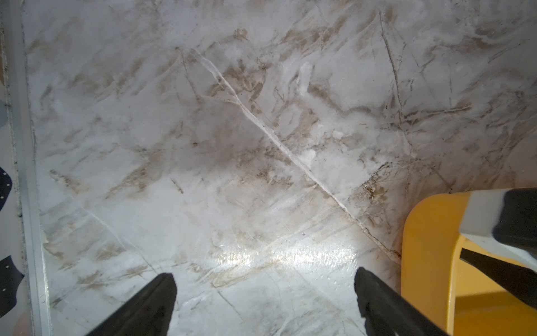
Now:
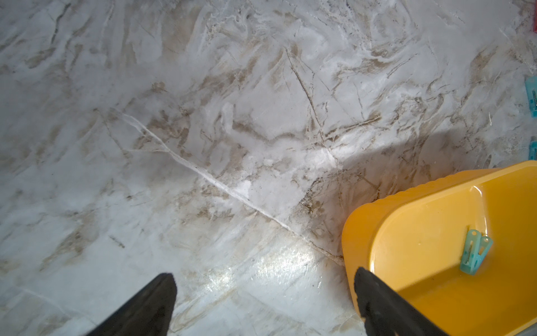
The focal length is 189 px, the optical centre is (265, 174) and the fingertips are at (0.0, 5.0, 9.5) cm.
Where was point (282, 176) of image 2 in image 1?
[350, 153]
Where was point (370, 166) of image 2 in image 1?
[446, 160]
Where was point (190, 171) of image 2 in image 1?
[257, 129]
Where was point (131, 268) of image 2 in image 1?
[186, 214]
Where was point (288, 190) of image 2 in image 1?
[353, 169]
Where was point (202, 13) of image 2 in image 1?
out of view
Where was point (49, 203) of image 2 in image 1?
[122, 135]
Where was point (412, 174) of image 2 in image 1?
[493, 179]
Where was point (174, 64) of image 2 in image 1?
[260, 11]
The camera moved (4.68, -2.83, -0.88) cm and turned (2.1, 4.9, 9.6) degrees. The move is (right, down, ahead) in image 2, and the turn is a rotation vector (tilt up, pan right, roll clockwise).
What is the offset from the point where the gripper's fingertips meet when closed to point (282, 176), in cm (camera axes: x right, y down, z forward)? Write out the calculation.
Match in image 1: (350, 153)
Lens distortion: small
With the camera's turn undone = (350, 153) rotated by (-2.1, -4.9, -9.6) degrees = (327, 149)
Shift in x = 327 − 282 = 45 px
Pixels from centre = 327 − 265 = 62 px
Depth = (focal length × move right − pixels from centre × move ahead) ÷ shift = (189 × 4.68 − 62 × (-0.88)) ÷ 45 = (884.52 − (-54.56)) ÷ 45 = 939.08 ÷ 45 = 20.9 cm
Right of the camera = (x − centre x) × depth ÷ focal length = (282 − 265) × 20.9 ÷ 189 = 1.9 cm
Down from the camera = (y − centre y) × depth ÷ focal length = (176 − 174) × 20.9 ÷ 189 = 0.2 cm
From the fingertips = (right, down, depth) − fingertips = (1.9, 0.2, 20.9) − (0.0, 5.0, 9.5) = (1.9, -4.8, 11.4) cm
Between the fingers? no
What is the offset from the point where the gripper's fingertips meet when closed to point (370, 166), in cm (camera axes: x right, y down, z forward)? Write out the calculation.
Match in image 1: (446, 160)
Lens distortion: small
With the camera's turn undone = (446, 160) rotated by (-2.1, -4.9, -9.6) degrees = (413, 141)
Shift in x = 413 − 370 = 43 px
Pixels from centre = 413 − 265 = 148 px
Depth = (focal length × move right − pixels from centre × move ahead) ÷ shift = (189 × 4.68 − 148 × (-0.88)) ÷ 43 = (884.52 − (-130.24)) ÷ 43 = 1014.76 ÷ 43 = 23.6 cm
Right of the camera = (x − centre x) × depth ÷ focal length = (370 − 265) × 23.6 ÷ 189 = 13.1 cm
Down from the camera = (y − centre y) × depth ÷ focal length = (166 − 174) × 23.6 ÷ 189 = -1.0 cm
From the fingertips = (right, down, depth) − fingertips = (13.1, -1.0, 23.6) − (0.0, 5.0, 9.5) = (13.1, -6.0, 14.1) cm
Between the fingers? no
